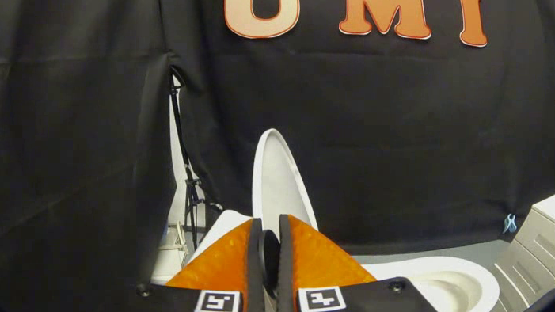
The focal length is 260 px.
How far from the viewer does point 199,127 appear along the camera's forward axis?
123.5 centimetres

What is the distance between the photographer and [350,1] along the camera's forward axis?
2.669 ft

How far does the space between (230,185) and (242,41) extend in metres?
0.86

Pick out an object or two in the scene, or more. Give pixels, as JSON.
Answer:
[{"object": "toilet lid", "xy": [277, 180]}, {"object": "open toilet bowl", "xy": [452, 289]}]

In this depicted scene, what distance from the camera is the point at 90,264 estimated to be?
0.64 m

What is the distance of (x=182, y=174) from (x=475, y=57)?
5.053 feet

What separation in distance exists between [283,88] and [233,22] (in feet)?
1.27

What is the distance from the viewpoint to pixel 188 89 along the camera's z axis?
3.718 feet

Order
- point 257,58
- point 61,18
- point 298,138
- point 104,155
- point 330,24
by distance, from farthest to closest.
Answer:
point 298,138 > point 257,58 > point 330,24 > point 104,155 > point 61,18

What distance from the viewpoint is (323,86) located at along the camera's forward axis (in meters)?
0.99

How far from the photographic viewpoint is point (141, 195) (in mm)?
947

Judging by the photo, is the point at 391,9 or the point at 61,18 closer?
the point at 61,18

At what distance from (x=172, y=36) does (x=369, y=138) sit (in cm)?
100.6

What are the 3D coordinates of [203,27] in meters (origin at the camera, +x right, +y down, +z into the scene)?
(-0.337, -0.650, 0.991)

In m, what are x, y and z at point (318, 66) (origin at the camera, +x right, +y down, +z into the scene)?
(0.166, -0.397, 0.956)

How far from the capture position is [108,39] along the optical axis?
0.67 metres

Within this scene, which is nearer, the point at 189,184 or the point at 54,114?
the point at 54,114

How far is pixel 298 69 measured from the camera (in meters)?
0.97
